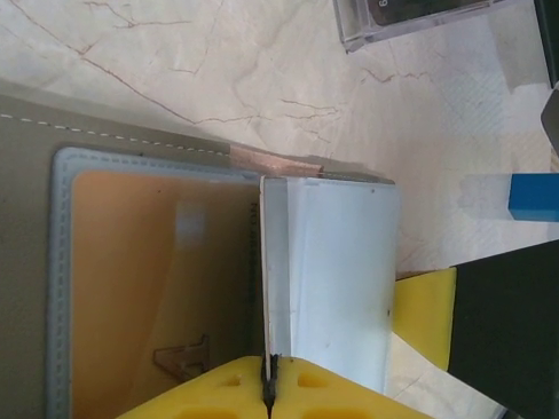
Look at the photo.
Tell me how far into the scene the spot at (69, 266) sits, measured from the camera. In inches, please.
I'd estimate 3.1 inches.
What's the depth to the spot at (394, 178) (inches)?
The spot at (394, 178) sits about 7.9 inches away.
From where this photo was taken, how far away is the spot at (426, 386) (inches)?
9.5 inches, roughly.
